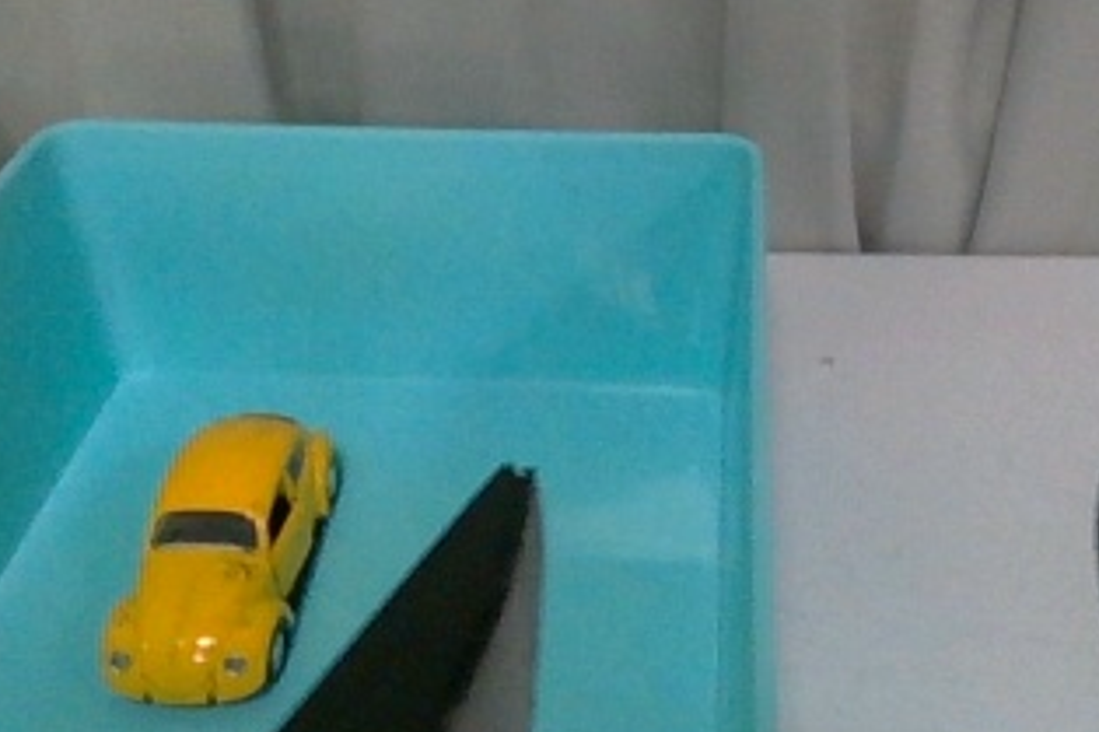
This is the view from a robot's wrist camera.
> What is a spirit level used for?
A spirit level is used to check whether a surface is perfectly horizontal or vertical.
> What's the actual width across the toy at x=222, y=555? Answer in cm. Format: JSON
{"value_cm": 4.4}
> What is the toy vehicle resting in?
The toy car is resting in the turquoise bin.
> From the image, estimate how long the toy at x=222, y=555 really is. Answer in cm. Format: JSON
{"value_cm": 8.9}
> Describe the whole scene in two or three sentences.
A yellow toy car sits in a turquoise plastic bin, with a black and grey pointed gripper finger reaching in from the bottom edge. The bin stands beside a plain white surface. Pale grey fabric hangs in folds behind it.
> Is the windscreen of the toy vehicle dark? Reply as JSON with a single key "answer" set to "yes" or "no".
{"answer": "yes"}
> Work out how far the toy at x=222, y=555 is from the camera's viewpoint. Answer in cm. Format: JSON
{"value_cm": 39.3}
